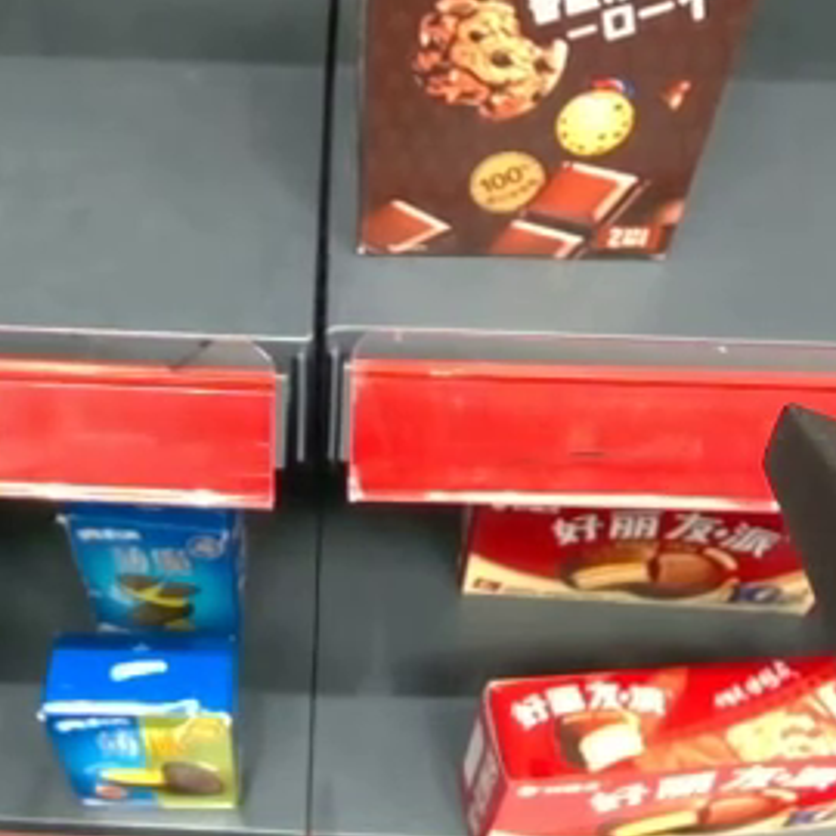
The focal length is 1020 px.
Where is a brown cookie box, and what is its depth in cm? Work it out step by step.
Location: (571, 63)
Endpoints: (363, 83), (726, 83)
Apparent size = 726 - 363 = 363 px
Real size: about 9.7 cm
Distance from the camera = focal length * real size / apparent size = 1020 * 9.7 / 363 = 27.3 cm
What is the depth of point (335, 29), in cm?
39.1
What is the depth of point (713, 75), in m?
0.269
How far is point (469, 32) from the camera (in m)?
0.254
